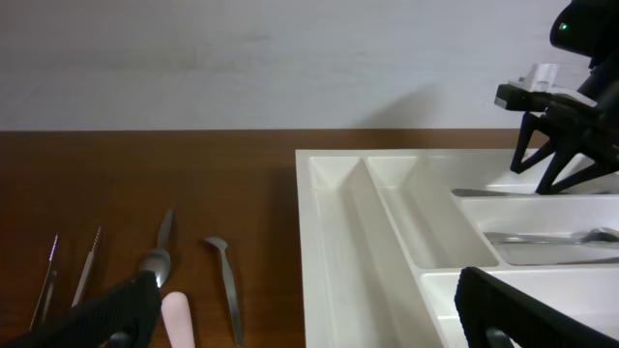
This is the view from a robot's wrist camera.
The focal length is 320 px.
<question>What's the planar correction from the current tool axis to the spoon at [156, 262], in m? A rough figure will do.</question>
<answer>The gripper should go 0.15 metres left and 0.14 metres down.</answer>
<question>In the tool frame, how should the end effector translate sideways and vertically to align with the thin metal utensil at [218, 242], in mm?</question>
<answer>Go 102 millimetres left and 146 millimetres down.</answer>
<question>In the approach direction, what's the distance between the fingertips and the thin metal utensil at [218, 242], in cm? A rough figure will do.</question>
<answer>About 21 centimetres, forward only.</answer>
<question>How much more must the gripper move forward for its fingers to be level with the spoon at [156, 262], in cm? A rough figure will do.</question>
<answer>Something like 17 centimetres.</answer>
